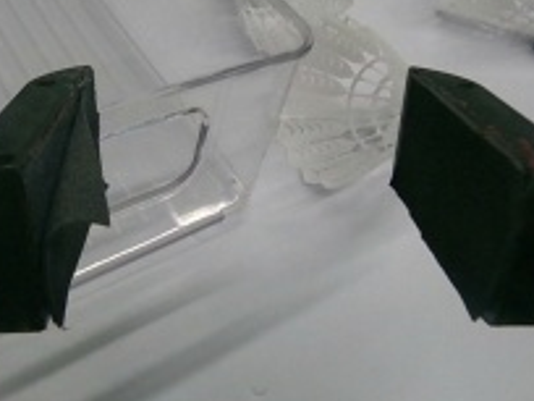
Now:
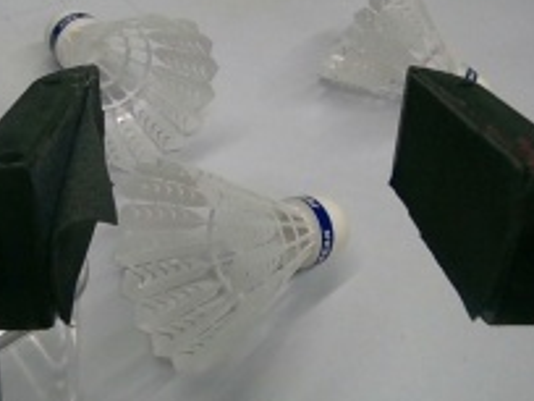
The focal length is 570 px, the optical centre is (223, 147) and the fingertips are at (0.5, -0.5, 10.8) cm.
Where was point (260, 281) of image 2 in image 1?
[389, 144]
